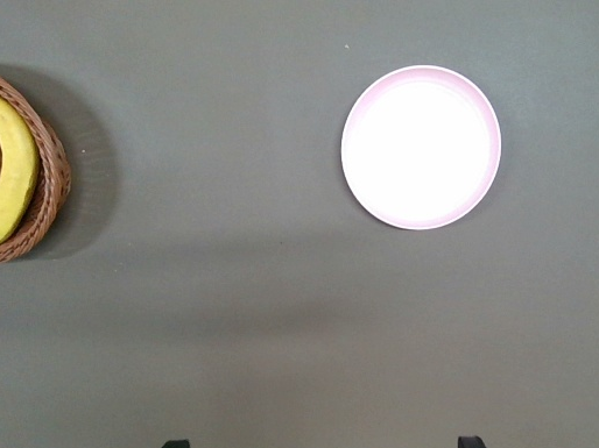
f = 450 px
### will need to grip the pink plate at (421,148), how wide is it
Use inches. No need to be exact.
8 in.

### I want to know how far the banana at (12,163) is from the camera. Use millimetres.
542 mm.

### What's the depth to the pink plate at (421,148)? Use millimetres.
568 mm.

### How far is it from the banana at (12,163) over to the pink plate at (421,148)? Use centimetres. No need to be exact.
50 cm.

